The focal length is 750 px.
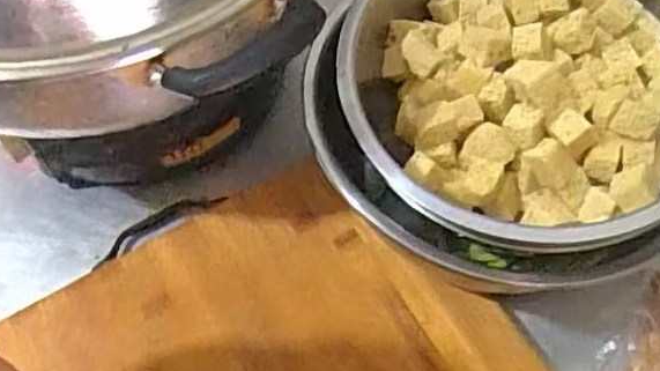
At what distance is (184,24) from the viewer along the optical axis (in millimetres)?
439

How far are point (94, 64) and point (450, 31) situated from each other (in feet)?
0.82

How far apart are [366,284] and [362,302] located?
0.01 meters

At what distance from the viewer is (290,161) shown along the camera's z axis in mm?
635

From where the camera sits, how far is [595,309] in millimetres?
559

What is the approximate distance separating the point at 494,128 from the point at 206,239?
0.24 metres

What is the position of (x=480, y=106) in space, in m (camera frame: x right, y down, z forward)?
(0.104, -0.054, 0.502)

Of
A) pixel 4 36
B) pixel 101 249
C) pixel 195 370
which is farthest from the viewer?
pixel 101 249

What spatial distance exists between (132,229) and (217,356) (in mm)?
133

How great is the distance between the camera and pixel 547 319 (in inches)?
22.15

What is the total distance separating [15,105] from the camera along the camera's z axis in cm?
45.0

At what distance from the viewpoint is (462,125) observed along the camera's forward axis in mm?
500

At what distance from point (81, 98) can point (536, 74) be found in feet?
0.94

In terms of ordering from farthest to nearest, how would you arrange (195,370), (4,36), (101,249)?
1. (101,249)
2. (195,370)
3. (4,36)

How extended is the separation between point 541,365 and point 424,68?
227 mm

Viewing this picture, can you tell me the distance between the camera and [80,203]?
2.089 feet

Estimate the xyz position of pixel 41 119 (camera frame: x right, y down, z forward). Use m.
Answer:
(-0.169, -0.041, 0.466)

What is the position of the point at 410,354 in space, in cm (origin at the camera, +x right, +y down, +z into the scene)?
(6.0, 11.9, 54.6)

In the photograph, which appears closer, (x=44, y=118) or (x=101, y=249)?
(x=44, y=118)

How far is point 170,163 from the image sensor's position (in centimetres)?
61.9

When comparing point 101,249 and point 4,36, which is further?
point 101,249

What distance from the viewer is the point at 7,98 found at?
443 mm
